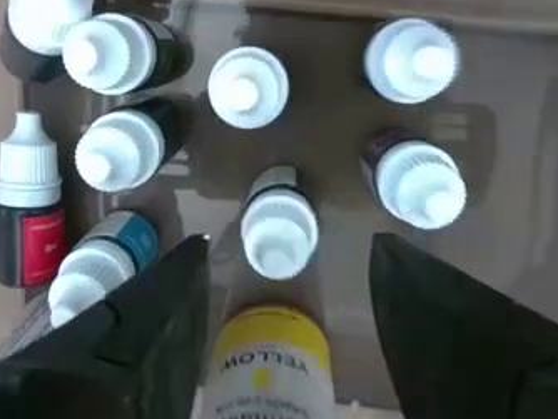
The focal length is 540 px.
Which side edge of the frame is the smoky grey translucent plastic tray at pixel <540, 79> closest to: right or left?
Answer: Right
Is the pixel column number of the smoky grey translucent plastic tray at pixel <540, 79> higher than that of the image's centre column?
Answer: Yes
